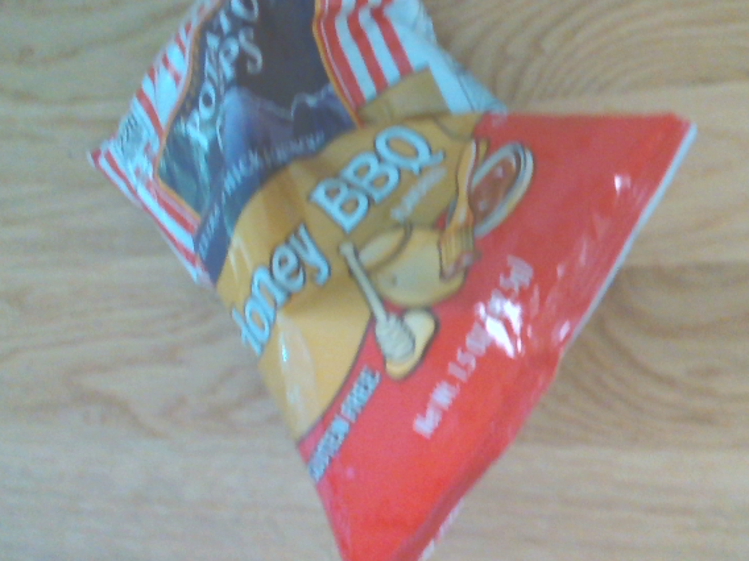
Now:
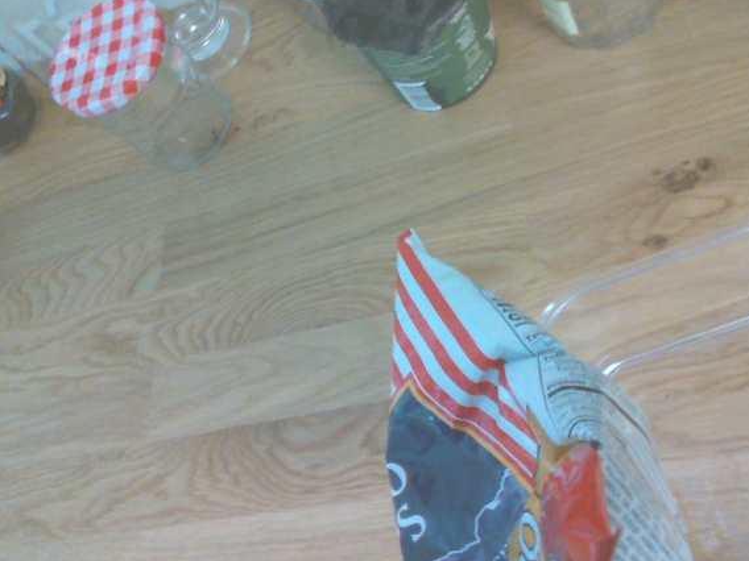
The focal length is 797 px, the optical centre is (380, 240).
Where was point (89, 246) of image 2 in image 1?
out of view
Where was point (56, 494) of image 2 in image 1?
[137, 344]
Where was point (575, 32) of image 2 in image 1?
out of view
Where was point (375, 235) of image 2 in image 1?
out of view
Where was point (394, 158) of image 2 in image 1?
out of view
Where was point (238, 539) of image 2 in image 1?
[529, 472]
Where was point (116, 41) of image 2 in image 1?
out of view
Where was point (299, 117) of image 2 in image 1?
out of view
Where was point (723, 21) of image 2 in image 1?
out of view
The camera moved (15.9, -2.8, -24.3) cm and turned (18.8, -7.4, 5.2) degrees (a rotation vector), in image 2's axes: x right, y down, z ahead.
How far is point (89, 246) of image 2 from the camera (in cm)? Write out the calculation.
In image 1: out of view, so can't triangulate
Estimated depth ≈ 57.1 cm
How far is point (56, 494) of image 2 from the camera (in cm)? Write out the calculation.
In image 1: (137, 344)
Lens distortion: small
With the camera's turn undone = (137, 344) rotated by (-18.8, 7.4, -5.2) degrees = (250, 644)
Shift in x = 250 - 56 = 194 px
Pixels from centre = 250 - 380 = -130 px
Depth = (focal length · move right - pixels from centre · move ahead) / shift = (797 · 15.9 - (-130) · (-24.3)) / 194 = (12672.3 - 3159) / 194 = 9513.3 / 194 = 49.0 cm
